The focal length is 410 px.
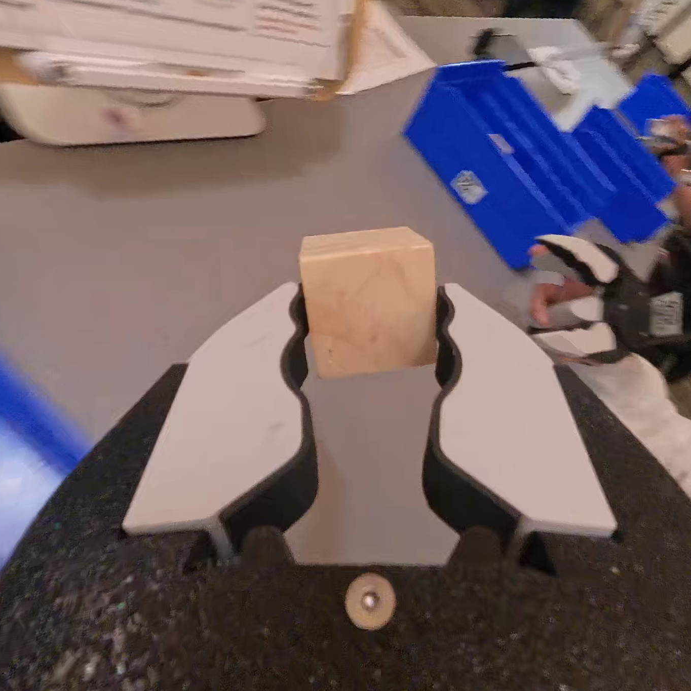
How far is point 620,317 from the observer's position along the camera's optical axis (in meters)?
0.365

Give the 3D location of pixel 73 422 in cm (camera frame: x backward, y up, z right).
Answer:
(-29.1, -4.9, -17.9)

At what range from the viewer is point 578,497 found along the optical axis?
64mm

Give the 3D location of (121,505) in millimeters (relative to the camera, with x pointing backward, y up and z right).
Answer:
(-68, -24, -34)

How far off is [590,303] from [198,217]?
38.9 centimetres

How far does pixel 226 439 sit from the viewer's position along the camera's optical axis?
0.077 m

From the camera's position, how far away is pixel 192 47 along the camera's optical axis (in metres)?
0.304

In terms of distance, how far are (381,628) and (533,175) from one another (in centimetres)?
76.1

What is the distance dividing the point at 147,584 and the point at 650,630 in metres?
0.064

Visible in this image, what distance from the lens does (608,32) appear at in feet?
11.762

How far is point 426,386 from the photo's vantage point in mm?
428

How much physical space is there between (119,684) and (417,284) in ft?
0.325

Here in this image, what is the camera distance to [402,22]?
72.7 cm

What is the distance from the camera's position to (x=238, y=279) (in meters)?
0.382

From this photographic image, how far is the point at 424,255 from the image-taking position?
0.374ft

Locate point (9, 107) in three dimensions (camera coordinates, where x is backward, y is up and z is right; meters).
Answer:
(-0.346, 0.199, -0.274)

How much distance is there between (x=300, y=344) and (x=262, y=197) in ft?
1.189
